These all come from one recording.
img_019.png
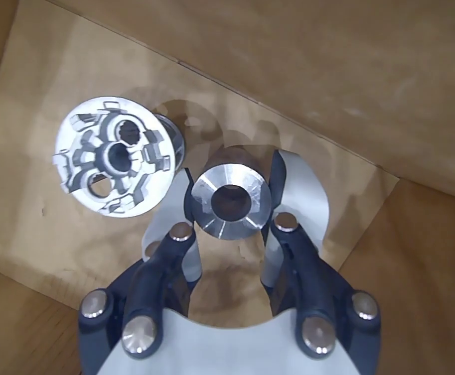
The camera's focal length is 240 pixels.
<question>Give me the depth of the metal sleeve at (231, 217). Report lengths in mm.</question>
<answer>around 107 mm</answer>
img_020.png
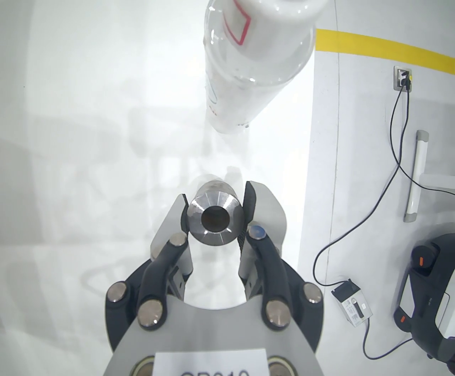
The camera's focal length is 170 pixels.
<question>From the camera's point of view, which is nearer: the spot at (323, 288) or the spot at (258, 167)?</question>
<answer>the spot at (258, 167)</answer>
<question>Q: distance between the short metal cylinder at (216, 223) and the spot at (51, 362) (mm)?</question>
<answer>around 298 mm</answer>
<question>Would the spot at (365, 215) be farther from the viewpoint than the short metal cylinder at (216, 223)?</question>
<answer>yes</answer>
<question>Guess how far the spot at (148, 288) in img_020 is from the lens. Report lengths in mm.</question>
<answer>around 66 mm</answer>
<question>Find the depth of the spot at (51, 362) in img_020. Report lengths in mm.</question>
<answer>around 194 mm</answer>
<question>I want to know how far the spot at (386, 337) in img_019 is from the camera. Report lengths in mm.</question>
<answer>around 129 mm</answer>
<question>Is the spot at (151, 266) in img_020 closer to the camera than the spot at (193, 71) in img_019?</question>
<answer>yes</answer>
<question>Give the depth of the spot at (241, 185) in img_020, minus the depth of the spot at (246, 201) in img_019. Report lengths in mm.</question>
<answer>52 mm</answer>
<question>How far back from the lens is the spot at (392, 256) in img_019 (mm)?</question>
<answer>around 145 mm</answer>
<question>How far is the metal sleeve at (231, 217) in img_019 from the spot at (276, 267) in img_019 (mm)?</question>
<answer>around 27 mm</answer>
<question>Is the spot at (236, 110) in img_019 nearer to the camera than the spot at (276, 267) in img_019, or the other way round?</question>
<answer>the spot at (276, 267) in img_019</answer>
